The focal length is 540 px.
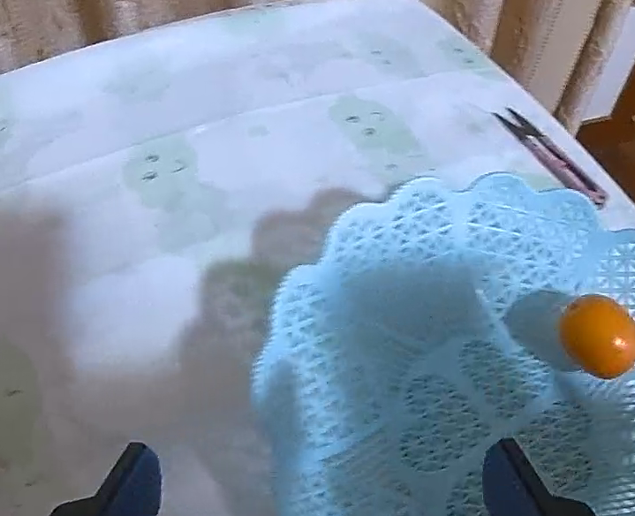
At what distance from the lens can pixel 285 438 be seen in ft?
0.574

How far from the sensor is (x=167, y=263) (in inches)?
10.71

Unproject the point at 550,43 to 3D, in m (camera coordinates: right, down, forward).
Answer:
(0.385, -0.365, 0.799)

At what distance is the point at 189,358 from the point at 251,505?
74 mm

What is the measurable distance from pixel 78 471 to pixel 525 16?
87.2 centimetres

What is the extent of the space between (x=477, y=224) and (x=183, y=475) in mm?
175

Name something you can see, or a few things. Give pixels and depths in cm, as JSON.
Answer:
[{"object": "orange fruit", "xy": [599, 335], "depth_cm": 21.5}, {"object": "light blue lattice basket", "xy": [372, 360], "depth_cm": 23.3}]

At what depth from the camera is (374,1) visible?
44.9cm

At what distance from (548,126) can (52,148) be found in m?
0.344

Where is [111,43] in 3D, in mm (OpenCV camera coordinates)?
(-155, -166, 371)

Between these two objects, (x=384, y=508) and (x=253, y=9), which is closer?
(x=384, y=508)

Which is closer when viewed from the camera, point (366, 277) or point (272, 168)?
point (366, 277)

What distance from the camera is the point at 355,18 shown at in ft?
1.408

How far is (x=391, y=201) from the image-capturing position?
9.14 inches

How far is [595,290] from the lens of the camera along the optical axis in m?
0.245

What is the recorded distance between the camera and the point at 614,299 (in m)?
0.240

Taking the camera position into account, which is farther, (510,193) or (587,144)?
(587,144)

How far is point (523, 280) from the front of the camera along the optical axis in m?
0.255
